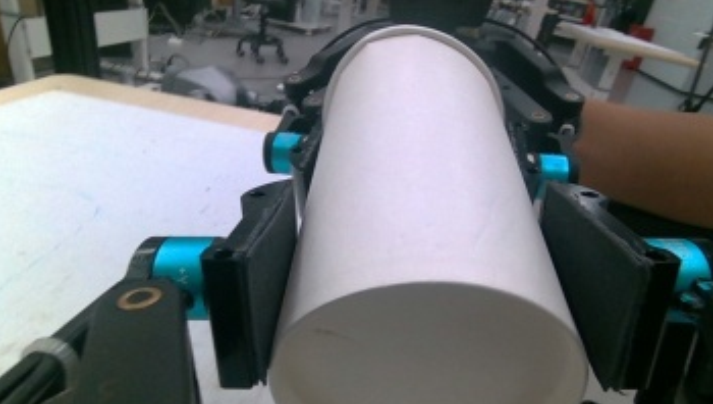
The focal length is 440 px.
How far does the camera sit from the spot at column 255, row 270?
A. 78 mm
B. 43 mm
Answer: A
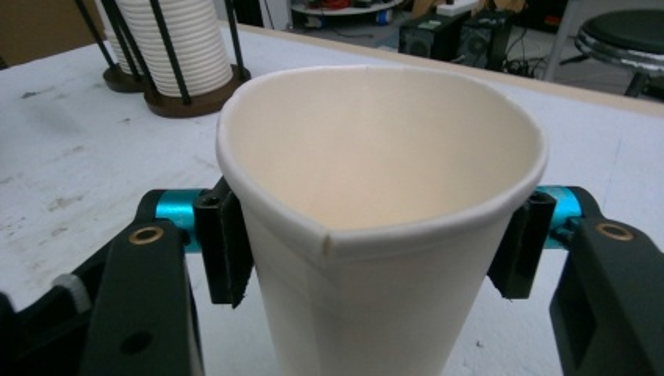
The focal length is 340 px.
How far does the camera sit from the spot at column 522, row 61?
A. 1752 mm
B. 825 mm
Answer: A
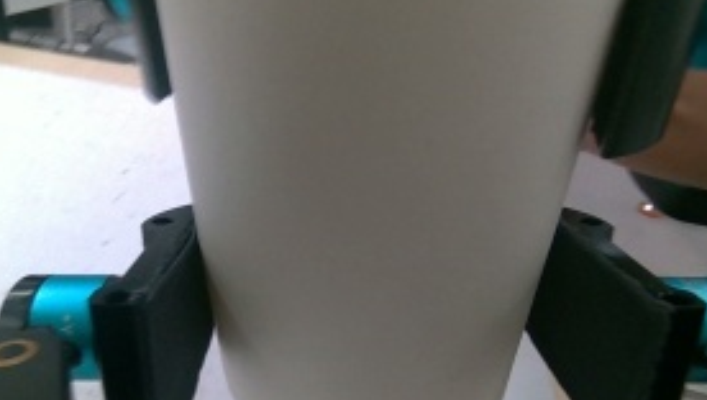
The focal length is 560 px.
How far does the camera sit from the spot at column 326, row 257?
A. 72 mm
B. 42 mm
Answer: A
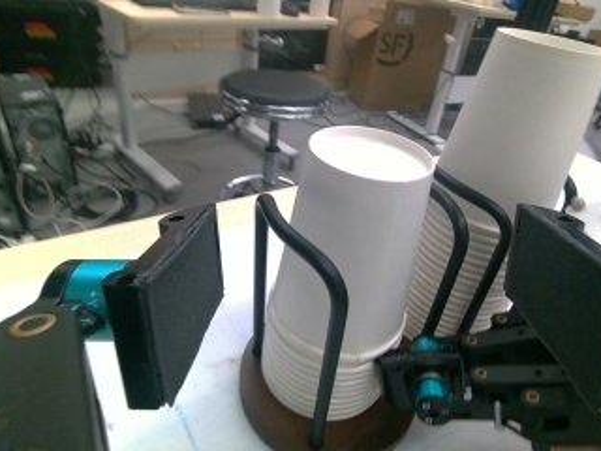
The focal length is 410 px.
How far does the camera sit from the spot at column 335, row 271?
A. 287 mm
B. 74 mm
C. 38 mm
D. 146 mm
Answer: D
